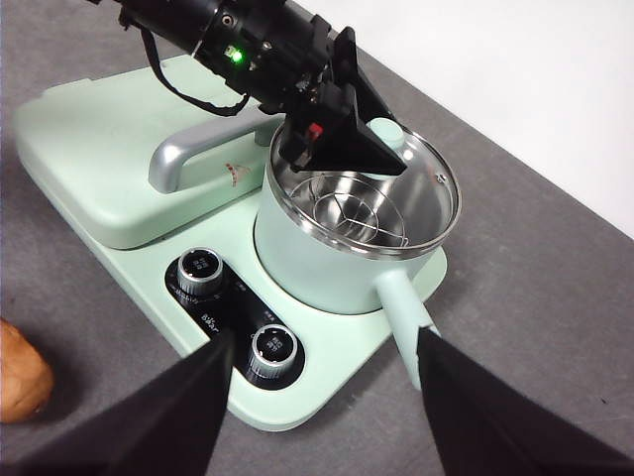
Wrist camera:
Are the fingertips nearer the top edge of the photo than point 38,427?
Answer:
Yes.
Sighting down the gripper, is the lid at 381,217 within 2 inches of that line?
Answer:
No.
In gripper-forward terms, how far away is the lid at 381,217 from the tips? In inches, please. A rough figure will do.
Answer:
11 inches.
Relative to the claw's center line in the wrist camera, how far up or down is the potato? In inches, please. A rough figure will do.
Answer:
Down 5 inches.
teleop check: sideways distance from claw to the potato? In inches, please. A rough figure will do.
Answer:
Left 8 inches.
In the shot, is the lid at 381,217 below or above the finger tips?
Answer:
Above.
